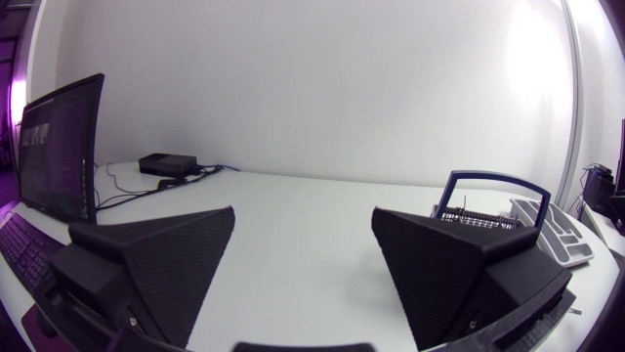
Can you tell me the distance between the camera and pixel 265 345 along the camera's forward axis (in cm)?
20.7

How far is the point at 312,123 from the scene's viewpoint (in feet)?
2.494

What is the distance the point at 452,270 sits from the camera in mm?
47

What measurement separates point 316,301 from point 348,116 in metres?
0.592

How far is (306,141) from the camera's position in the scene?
781 mm

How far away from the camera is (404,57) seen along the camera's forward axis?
65.0cm

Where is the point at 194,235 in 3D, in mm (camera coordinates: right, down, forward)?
(-38, 26, 68)

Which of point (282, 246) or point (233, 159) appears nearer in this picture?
point (282, 246)

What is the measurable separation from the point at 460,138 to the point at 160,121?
1.252 metres

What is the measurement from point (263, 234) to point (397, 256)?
0.422 m

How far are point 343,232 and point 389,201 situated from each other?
23.0cm

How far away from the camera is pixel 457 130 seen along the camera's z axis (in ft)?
2.270

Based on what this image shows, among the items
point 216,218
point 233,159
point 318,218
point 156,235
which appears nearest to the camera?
point 156,235

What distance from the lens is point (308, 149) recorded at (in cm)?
78.9

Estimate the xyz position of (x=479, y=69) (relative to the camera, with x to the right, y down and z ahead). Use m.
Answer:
(0.691, -0.350, 0.608)

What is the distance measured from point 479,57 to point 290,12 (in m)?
0.750

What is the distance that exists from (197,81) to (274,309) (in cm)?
81.1

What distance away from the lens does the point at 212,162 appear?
85.2 centimetres

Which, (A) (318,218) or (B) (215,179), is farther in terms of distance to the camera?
(B) (215,179)

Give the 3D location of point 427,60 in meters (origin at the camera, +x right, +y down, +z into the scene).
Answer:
(0.439, -0.351, 0.639)

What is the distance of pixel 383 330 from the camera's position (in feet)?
0.751

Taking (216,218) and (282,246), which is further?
(282,246)

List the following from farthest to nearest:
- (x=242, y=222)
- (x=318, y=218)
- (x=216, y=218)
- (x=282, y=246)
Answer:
(x=318, y=218)
(x=242, y=222)
(x=282, y=246)
(x=216, y=218)
